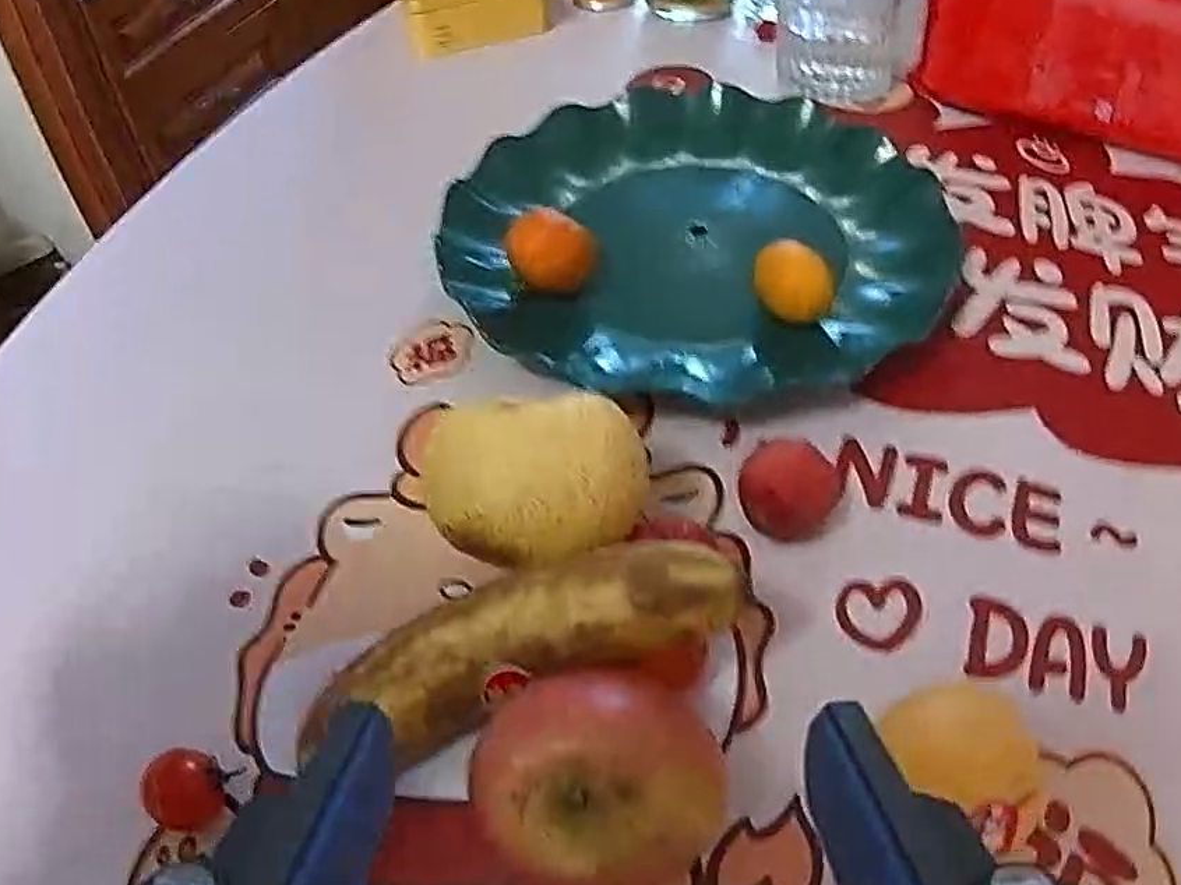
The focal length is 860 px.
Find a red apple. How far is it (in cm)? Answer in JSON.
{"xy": [599, 778], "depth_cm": 19.6}
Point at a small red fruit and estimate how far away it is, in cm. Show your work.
Position in the image: (786, 487)
Endpoints: (747, 456), (826, 520)
Size in the image = sqrt((826 - 747)**2 + (520 - 456)**2) = 102 px
Real size ~ 3.4 cm
Distance = focal length * real size / size in the image = 860 * 3.4 / 102 = 28.7 cm
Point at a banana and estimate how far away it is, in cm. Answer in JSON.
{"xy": [623, 602], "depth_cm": 22.4}
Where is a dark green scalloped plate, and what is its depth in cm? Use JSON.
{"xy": [677, 186], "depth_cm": 41.7}
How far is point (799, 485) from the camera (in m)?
0.276
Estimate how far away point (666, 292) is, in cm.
36.8
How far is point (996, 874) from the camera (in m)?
0.077
